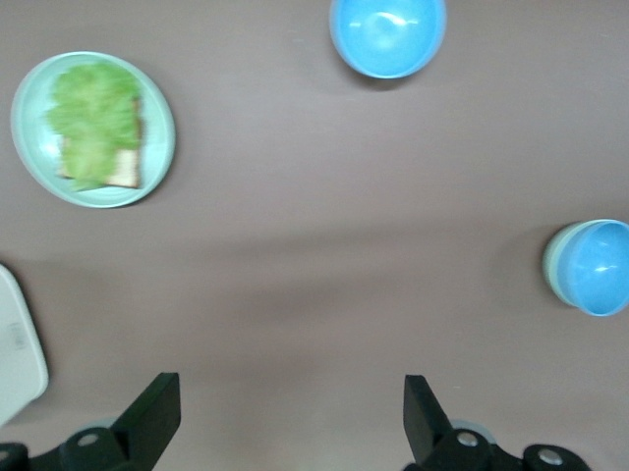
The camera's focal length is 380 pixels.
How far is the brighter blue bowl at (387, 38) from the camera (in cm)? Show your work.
Real size ~ 13.9 cm
Edges: (332, 39), (441, 39)
Size in pixels = 441 - 332 = 109 px
Distance from the camera = focal length * real size / size in pixels = 380 * 13.9 / 109 = 48.5 cm
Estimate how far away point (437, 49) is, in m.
0.522
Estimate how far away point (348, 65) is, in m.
0.521
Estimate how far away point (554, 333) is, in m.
0.627
